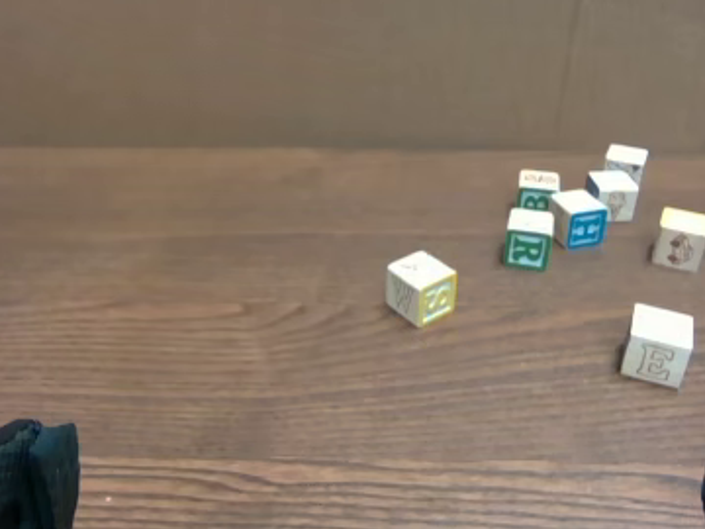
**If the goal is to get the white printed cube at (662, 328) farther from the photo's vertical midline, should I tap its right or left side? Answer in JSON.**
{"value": "left"}

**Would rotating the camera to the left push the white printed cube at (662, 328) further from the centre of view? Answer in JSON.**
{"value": "yes"}

